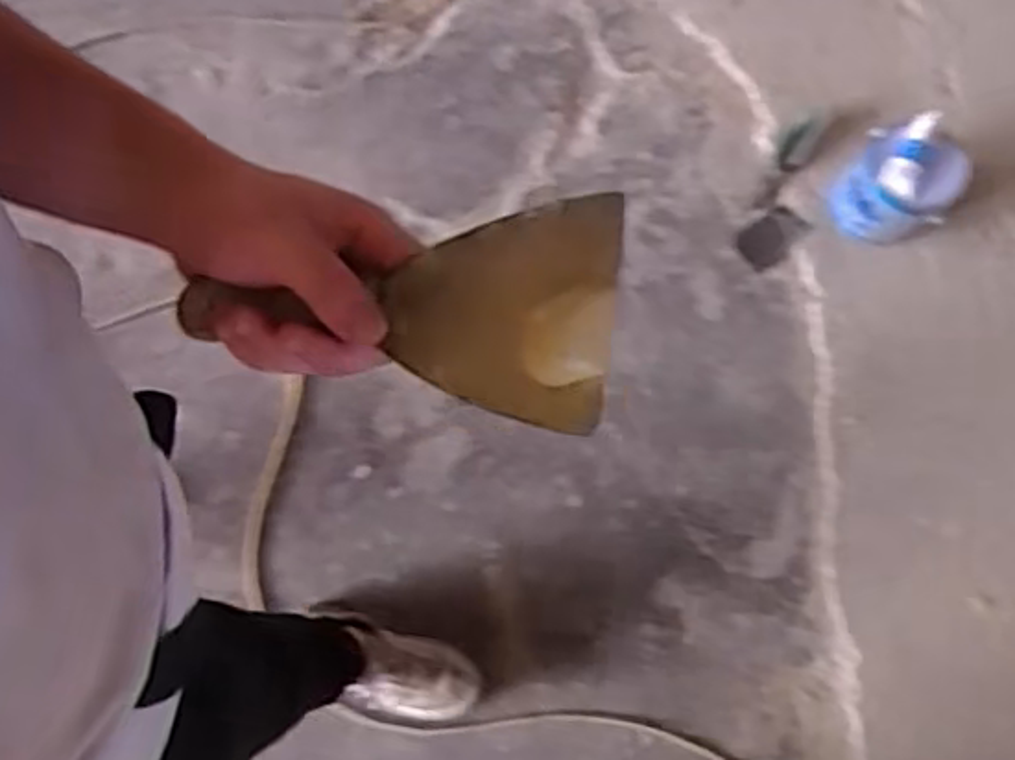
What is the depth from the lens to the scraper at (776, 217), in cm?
186.0
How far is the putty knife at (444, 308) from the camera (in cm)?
43.1
